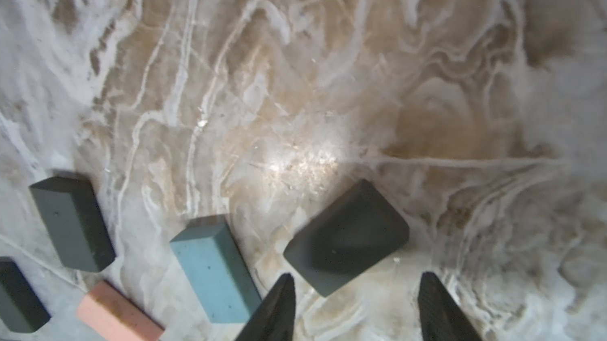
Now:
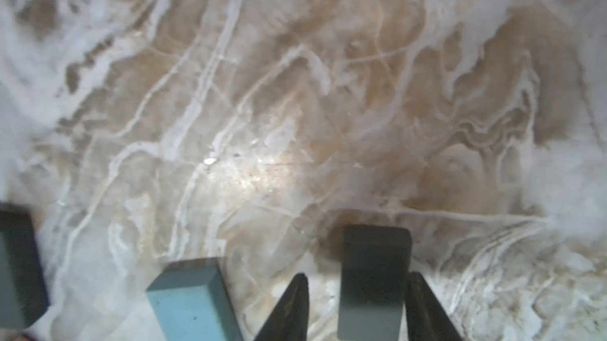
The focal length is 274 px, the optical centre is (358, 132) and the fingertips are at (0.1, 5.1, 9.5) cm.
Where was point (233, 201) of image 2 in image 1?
[227, 160]
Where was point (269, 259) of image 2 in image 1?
[267, 215]
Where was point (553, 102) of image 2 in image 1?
[546, 8]
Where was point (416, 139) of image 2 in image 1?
[385, 78]
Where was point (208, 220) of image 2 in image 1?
[211, 179]
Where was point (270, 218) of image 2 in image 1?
[260, 175]
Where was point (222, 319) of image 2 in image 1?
[232, 271]
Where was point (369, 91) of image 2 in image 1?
[328, 32]
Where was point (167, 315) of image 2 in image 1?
[188, 264]
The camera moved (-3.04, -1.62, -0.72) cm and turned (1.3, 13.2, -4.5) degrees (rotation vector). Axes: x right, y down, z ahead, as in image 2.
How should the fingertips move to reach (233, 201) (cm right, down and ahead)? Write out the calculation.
In image 1: (227, 160)
Lens distortion: small
Corrected for the turn = (227, 160) rotated by (-1.3, -13.2, 4.5) degrees = (135, 156)
Parallax in x = 135 - 233 = -98 px
Pixels from centre = 135 - 358 = -223 px
Depth = (focal length * move right - pixels from centre * move ahead) / parallax = (274 * (-3.04) - (-223) * (-0.72)) / (-98) = (-832.96 - 160.56) / (-98) = -993.52 / (-98) = 10.1 cm
Right of the camera = (x - centre x) * depth / focal length = (233 - 358) * 10.1 / 274 = -4.6 cm
Down from the camera = (y - centre y) * depth / focal length = (201 - 132) * 10.1 / 274 = 2.5 cm
From the fingertips = (right, down, depth) - fingertips = (-4.6, 2.5, 10.1) - (0.1, 5.1, 9.5) = (-4.7, -2.6, 0.6) cm
Would the fingertips close on that exact spot? no
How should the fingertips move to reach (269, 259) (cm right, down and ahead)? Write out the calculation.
In image 1: (267, 215)
Lens distortion: small
Corrected for the turn = (267, 215) rotated by (-1.3, -13.2, 4.5) degrees = (181, 221)
Parallax in x = 181 - 269 = -88 px
Pixels from centre = 181 - 358 = -177 px
Depth = (focal length * move right - pixels from centre * move ahead) / parallax = (274 * (-3.04) - (-177) * (-0.72)) / (-88) = (-832.96 - 127.44) / (-88) = -960.4 / (-88) = 10.9 cm
Right of the camera: about -3.5 cm
Down from the camera: about 4.7 cm
From the fingertips = (right, down, depth) - fingertips = (-3.5, 4.7, 10.9) - (0.1, 5.1, 9.5) = (-3.6, -0.4, 1.4) cm
Would the fingertips close on that exact spot? maybe
